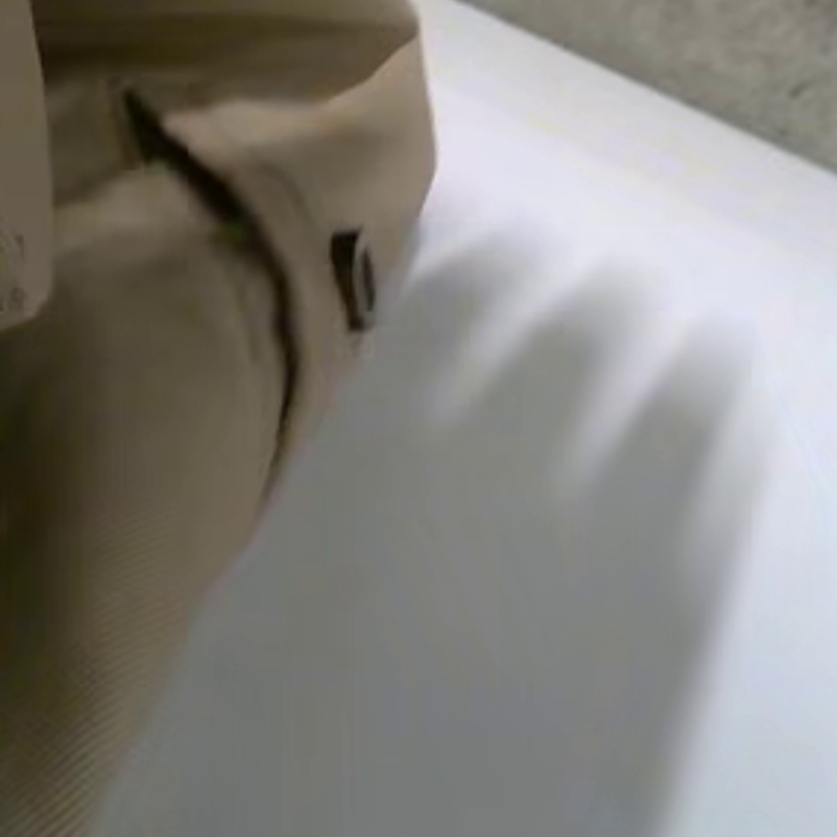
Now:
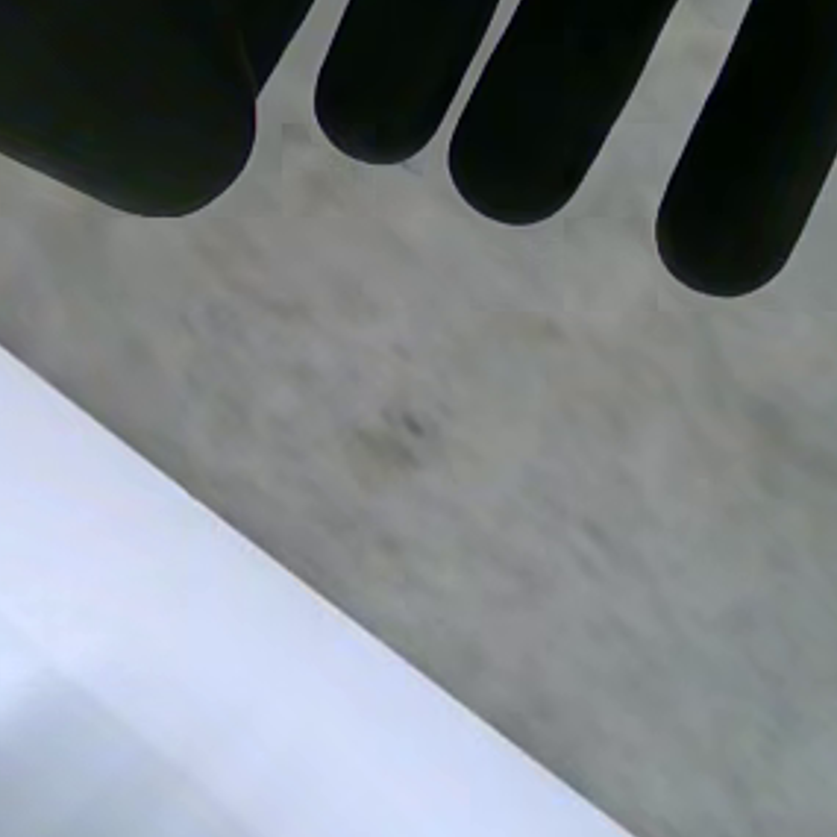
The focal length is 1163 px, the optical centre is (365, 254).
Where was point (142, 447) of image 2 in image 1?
[596, 57]
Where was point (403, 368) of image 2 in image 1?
out of view
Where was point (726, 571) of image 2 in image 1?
out of view
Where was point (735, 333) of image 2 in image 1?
out of view
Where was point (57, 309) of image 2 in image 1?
out of view
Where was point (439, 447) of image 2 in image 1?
out of view
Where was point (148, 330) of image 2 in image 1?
out of view
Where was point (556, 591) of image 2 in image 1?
out of view
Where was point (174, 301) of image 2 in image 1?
out of view
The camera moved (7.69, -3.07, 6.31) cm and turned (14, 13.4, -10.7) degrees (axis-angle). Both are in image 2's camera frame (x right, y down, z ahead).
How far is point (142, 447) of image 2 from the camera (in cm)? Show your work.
In image 1: (596, 57)
Lens distortion: small
Corrected for the turn = (596, 57) rotated by (-14, -13.4, 10.7) degrees = (326, 364)
Disparity in x = 326 - 142 = 184 px
Pixels from centre = 326 - 365 = -39 px
Depth = (focal length * move right - pixels from centre * move ahead) / disparity = (1163 * 7.69 - (-39) * 6.31) / 184 = (8943.47 - (-246.09)) / 184 = 9189.56 / 184 = 49.9 cm
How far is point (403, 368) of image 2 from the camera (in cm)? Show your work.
In image 1: out of view, so can't triangulate
Depth: about 47.1 cm
